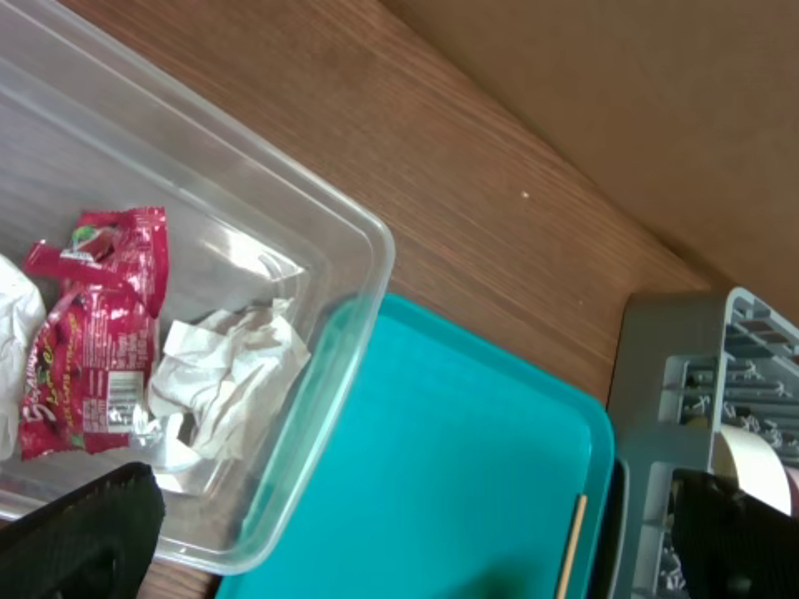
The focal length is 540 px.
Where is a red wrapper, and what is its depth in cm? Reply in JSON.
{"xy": [94, 355], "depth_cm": 28.6}
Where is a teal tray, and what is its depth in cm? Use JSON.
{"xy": [468, 451], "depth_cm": 42.7}
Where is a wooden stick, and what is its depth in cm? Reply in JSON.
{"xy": [581, 498], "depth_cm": 48.0}
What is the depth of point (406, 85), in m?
0.44
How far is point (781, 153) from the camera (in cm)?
42.6
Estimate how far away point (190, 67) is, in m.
0.35
